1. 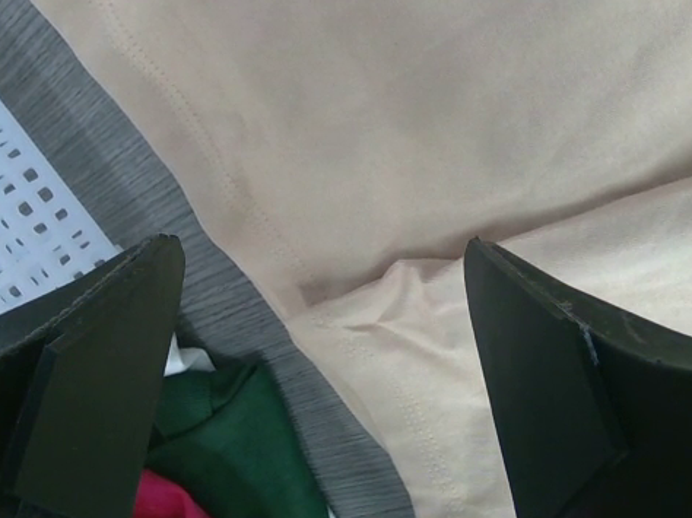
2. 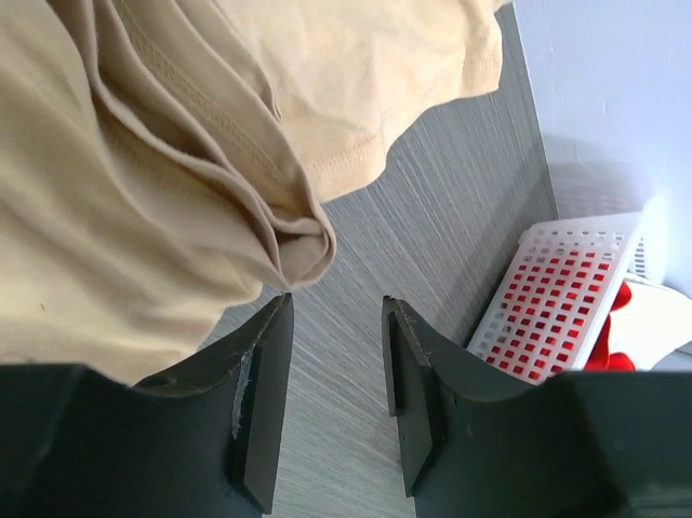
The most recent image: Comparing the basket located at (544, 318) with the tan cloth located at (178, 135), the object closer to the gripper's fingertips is the tan cloth.
